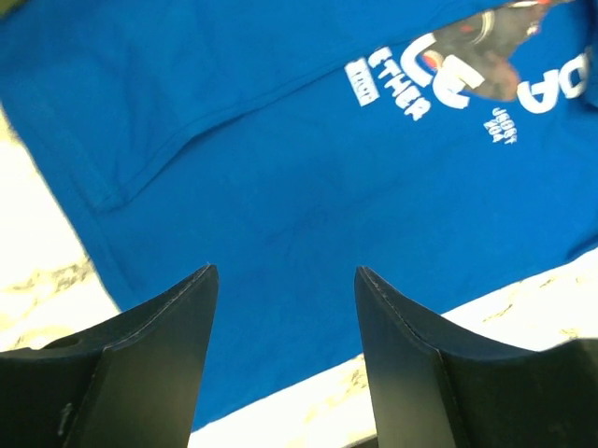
1. What depth would a depth sensor at the camera report for the spot at (x=213, y=191) in cm? Leave out the unit.
26.3
2. What's the camera's distance to the spot at (x=253, y=21) in cm? Leave out the unit.
24.7
3. What is the direct line distance between the spot at (x=213, y=191) and the spot at (x=149, y=135) in cm? Leave out the unit.
5.8
4. What is the depth value of the spot at (x=505, y=263) in cm? Leave out the unit.
30.0
5. dist the spot at (x=211, y=169) to the spot at (x=505, y=263) in cm? Leave out the unit.
24.6
6. What depth does the camera see the spot at (x=444, y=218) at in cm? Leave out the unit.
28.8
